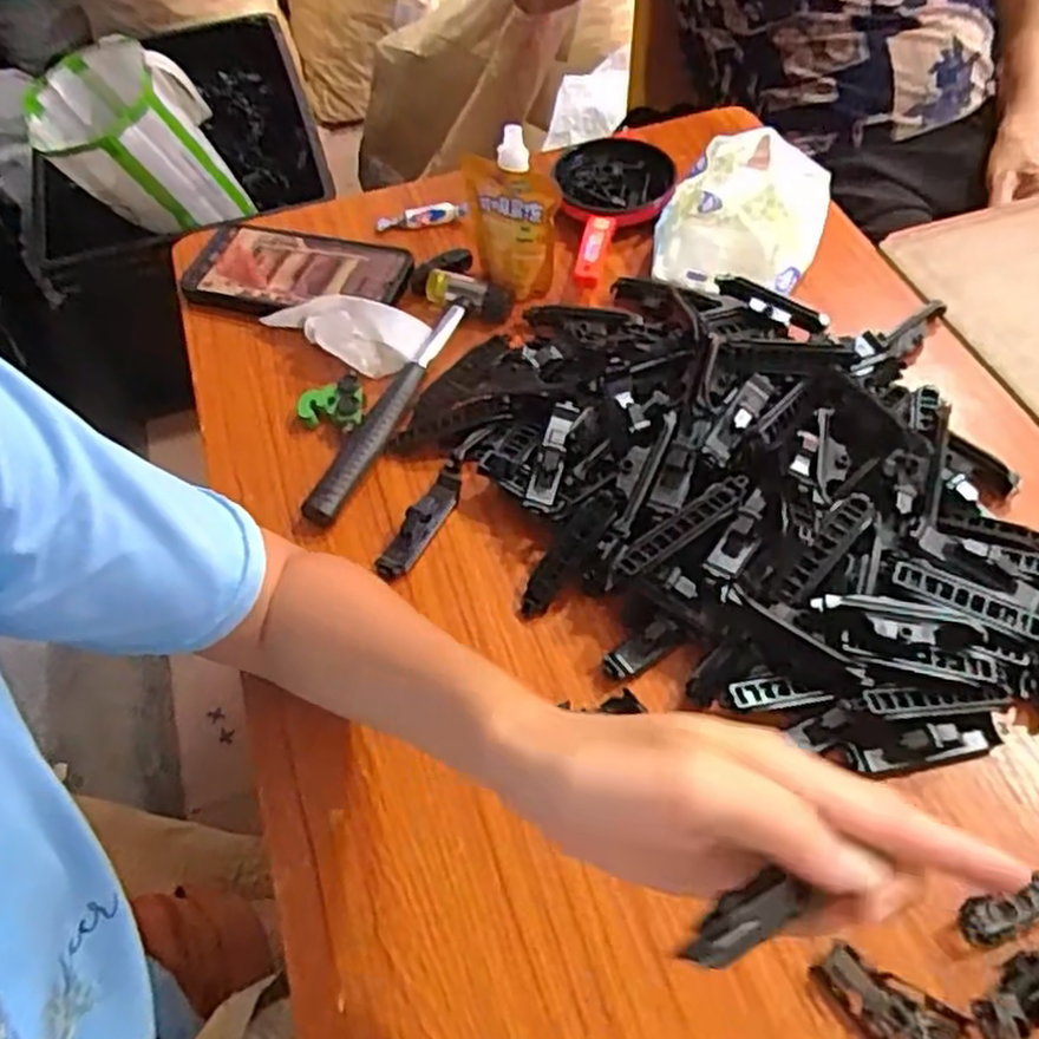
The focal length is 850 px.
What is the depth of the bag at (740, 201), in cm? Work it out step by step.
Edges: (661, 211), (829, 210)
Real size across the line of sight ≈ 11.9 cm
Size in the image = √((829 - 661)² + (211 - 210)²) = 168 px
Distance = focal length · real size / size in the image = 850 · 11.9 / 168 = 60.2 cm
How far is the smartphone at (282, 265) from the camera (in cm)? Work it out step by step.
Edges: (191, 260), (401, 292)
Real size across the line of sight ≈ 15.6 cm
Size in the image = √((401 - 191)² + (292 - 260)²) = 212 px
Distance = focal length · real size / size in the image = 850 · 15.6 / 212 = 62.5 cm
